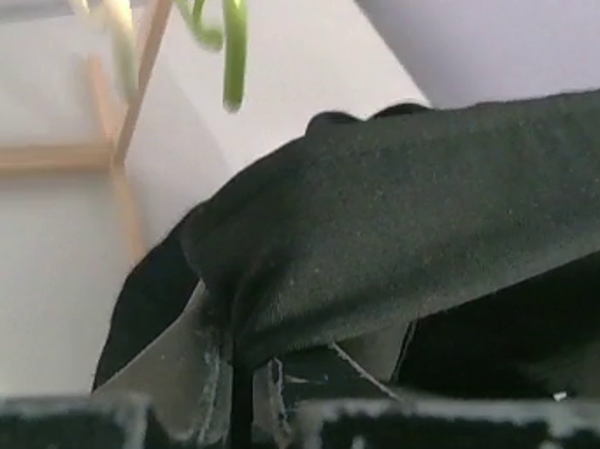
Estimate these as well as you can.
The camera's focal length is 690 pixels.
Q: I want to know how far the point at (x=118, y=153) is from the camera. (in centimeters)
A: 66.9
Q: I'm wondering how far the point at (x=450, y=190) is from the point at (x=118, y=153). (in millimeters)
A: 593
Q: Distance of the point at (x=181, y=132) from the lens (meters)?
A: 0.769
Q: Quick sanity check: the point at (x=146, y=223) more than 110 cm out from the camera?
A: no
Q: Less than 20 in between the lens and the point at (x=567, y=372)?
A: yes
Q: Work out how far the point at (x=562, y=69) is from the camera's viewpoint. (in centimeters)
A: 85.1
